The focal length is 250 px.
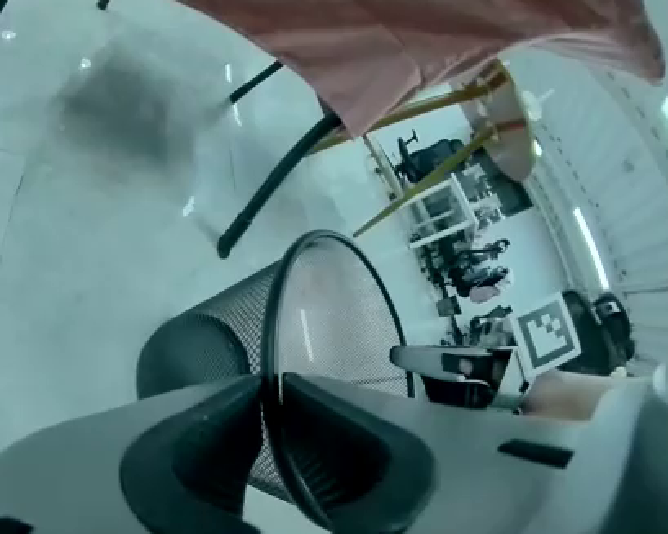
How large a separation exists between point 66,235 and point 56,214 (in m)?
0.033

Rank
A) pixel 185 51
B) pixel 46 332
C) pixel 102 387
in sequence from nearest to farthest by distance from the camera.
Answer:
pixel 46 332 < pixel 102 387 < pixel 185 51

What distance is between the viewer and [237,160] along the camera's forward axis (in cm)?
55.6

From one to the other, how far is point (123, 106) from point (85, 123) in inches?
3.83

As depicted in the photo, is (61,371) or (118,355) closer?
(61,371)

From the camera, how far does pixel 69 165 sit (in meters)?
0.200

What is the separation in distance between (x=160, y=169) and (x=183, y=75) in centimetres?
36.7

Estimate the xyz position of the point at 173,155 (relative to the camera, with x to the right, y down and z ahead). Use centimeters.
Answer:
(-29.7, -21.8, 38.0)

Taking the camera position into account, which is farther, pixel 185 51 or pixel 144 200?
pixel 185 51

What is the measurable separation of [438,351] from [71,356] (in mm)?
392

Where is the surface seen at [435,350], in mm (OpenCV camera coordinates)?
(103, 82, 242)

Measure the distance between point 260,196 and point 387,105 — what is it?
0.238 meters

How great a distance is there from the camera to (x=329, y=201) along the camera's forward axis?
40.34 inches

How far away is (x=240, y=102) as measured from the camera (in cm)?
67.5

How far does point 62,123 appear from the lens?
191 millimetres

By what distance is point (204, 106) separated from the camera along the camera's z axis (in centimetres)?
50.5

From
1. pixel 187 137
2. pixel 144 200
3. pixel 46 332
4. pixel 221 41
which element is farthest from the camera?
pixel 221 41

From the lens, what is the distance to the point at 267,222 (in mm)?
578

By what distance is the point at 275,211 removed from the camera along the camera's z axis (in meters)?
0.629

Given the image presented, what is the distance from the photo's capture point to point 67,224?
0.190 meters

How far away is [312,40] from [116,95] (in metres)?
0.404

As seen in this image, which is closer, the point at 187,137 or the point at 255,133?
the point at 187,137

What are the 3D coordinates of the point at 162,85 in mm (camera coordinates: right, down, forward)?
(-368, -426, 393)
